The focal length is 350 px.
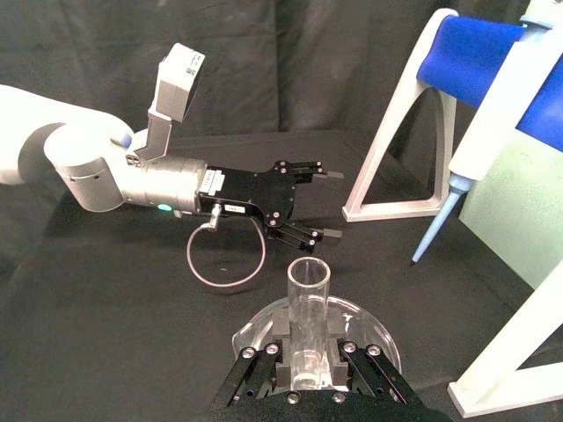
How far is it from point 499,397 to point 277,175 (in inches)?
11.15

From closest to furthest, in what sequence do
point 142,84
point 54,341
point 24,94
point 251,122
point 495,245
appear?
point 54,341
point 24,94
point 142,84
point 251,122
point 495,245

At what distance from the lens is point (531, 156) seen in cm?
70.2

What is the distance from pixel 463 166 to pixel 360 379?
0.221m

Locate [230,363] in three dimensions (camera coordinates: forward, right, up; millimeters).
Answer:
(322, -47, -142)

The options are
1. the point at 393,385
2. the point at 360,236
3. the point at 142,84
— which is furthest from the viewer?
the point at 142,84

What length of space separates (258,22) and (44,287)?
56.2cm

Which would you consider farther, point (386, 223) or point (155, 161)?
point (386, 223)

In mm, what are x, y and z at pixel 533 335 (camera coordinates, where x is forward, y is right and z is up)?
(237, 175, -86)

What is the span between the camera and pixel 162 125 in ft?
0.921

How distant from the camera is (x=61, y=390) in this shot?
0.298 m

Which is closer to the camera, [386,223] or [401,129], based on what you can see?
[386,223]

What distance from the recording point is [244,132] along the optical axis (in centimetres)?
78.3

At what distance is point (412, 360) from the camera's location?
0.338 metres

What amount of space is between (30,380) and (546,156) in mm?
865

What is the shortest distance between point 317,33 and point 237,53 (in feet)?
0.531

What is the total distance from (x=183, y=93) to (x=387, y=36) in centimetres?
59.5

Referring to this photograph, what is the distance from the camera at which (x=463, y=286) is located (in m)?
0.416

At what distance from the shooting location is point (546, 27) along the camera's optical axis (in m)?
0.229

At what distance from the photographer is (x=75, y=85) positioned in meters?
0.679

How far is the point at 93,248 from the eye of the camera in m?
0.449

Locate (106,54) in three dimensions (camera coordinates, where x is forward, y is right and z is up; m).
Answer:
(0.651, -0.330, 0.299)

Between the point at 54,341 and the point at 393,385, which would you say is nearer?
the point at 393,385
